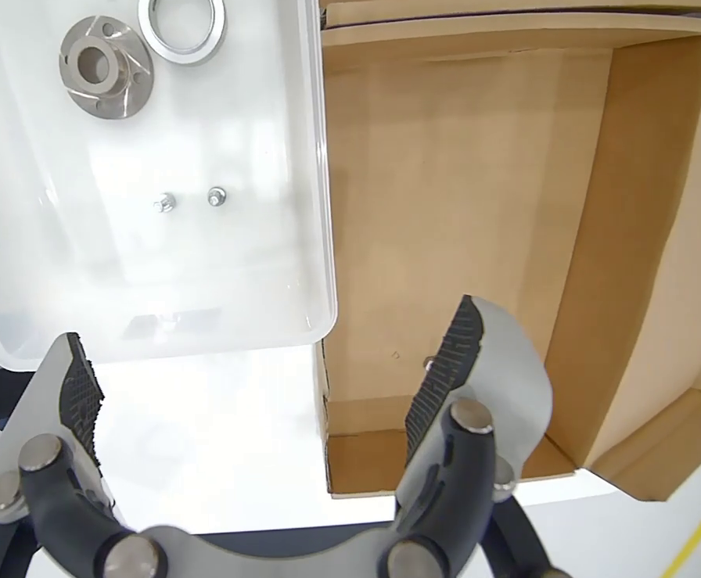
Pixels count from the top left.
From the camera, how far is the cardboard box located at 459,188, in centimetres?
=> around 28.6 cm
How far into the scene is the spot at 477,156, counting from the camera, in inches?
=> around 11.0 in
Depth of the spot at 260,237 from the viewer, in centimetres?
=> around 27.2 cm
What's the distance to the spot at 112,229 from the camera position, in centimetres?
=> around 25.2 cm
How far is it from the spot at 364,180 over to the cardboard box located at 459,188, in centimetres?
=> around 6.9 cm
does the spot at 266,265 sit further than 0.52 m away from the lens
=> no
